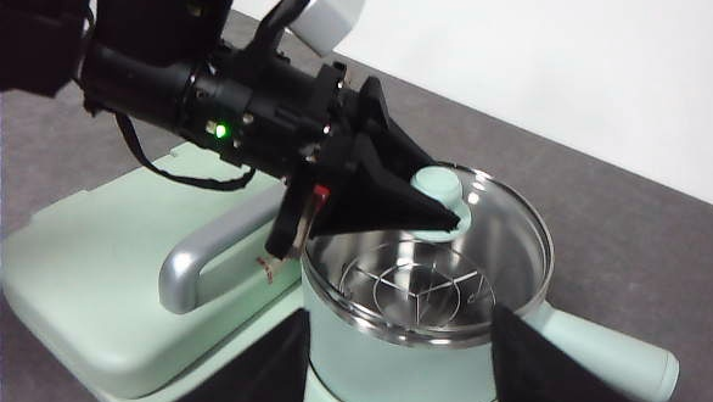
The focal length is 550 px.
### The lid at (505,224) — how far ahead of the fingertips along the approach axis? In cm, please. Just the number.
24.0

### From the wrist camera view, is the lid at (505,224) on the gripper's left side?
no

### How far must the end effector move forward until its tips are level with the steamer at (402,370)? In cm, please. Just the number.
14.6

